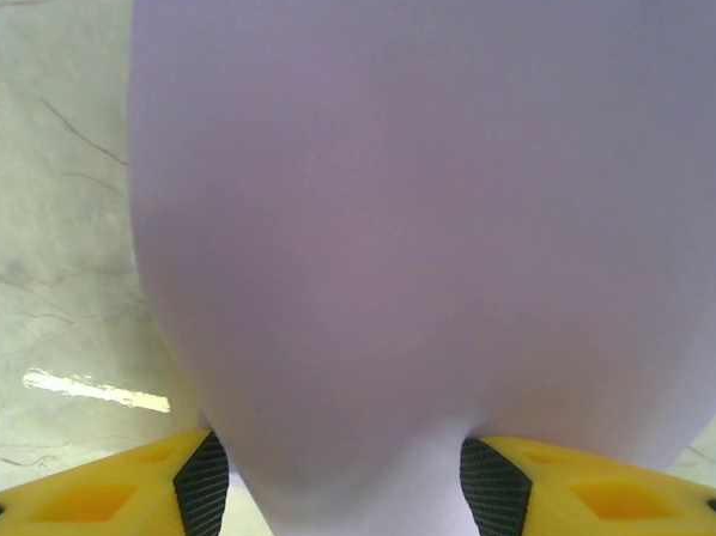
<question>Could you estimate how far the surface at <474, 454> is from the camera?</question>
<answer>Roughly 9.0 cm.</answer>
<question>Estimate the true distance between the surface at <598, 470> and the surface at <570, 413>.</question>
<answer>Roughly 1.2 cm.</answer>
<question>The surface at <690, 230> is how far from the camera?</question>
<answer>Roughly 6.7 cm.</answer>
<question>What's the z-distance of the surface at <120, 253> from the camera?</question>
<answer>Roughly 7.3 cm.</answer>
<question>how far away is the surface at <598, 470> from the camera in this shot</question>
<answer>Roughly 7.2 cm.</answer>
